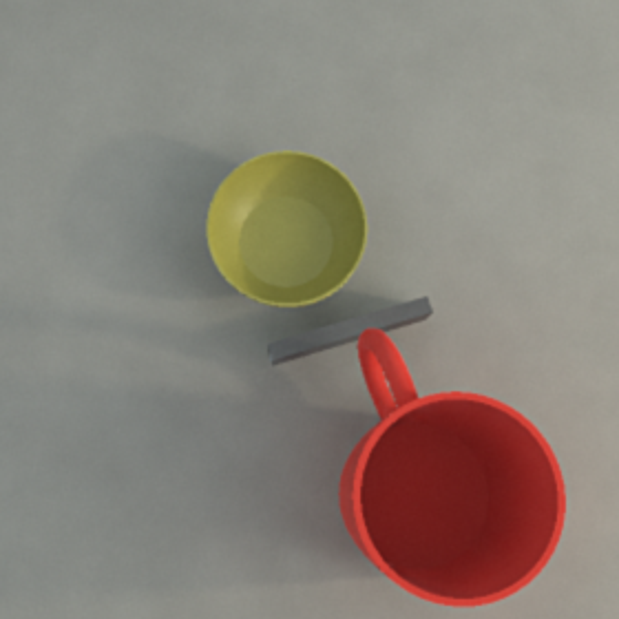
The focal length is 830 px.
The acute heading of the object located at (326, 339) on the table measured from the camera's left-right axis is 17°.
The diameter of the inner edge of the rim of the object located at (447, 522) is 3.1 inches.
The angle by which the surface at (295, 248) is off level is 0°.
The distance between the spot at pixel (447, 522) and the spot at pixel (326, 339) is 4.4 inches.
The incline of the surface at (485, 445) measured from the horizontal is 87°.
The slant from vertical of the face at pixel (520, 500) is 2°.
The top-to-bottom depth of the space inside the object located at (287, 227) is 1.0 inches.
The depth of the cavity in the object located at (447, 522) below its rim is 3.8 inches.
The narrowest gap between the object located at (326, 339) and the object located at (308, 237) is 0.5 inches.
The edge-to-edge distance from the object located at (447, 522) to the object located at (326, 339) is 0.6 inches.
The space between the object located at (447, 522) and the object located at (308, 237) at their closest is 1.2 inches.
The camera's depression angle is 77°.
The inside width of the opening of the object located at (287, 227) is 3.1 inches.
